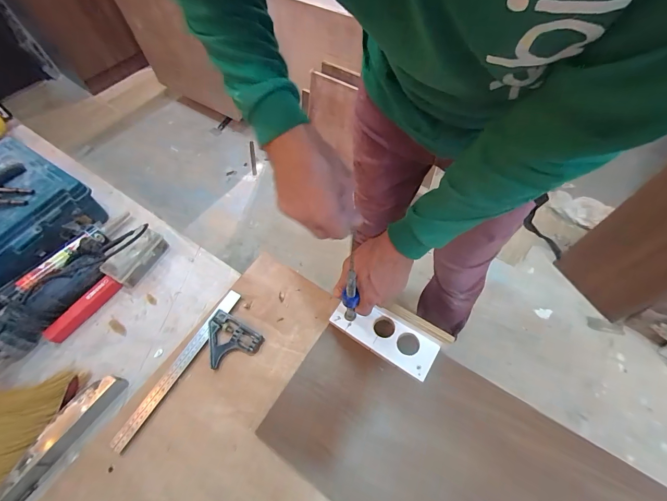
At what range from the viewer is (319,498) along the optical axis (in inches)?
18.16

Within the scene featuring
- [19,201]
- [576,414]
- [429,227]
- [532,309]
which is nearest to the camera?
[429,227]

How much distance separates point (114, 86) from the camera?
7.148 ft

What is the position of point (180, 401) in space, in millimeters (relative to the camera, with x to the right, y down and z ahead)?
(-265, 259, 543)

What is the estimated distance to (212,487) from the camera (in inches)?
18.87

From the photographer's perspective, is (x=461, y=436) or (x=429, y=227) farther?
(x=461, y=436)

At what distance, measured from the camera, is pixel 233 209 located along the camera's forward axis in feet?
5.085

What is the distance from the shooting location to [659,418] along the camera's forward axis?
1.000 m

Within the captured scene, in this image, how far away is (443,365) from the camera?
55.5 cm

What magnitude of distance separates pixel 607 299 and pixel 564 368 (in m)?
0.305

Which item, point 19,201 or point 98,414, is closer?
point 98,414

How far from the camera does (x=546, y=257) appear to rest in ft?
4.196

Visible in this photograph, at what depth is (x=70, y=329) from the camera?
0.633 meters

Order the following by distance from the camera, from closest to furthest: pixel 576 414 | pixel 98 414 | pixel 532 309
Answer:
1. pixel 98 414
2. pixel 576 414
3. pixel 532 309

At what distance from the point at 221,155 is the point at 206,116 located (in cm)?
39.5

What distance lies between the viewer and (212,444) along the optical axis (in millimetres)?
509

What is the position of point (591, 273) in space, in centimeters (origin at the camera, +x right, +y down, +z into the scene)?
(92.2, 8.2, 115.7)

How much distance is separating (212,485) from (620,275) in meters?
1.328

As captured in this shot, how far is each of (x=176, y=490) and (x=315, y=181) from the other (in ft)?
1.692

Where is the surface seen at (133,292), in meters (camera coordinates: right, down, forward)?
(-0.432, 0.090, 0.677)

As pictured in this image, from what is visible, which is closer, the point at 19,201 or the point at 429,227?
the point at 429,227

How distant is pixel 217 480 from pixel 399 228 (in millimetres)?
467

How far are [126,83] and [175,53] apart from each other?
791mm
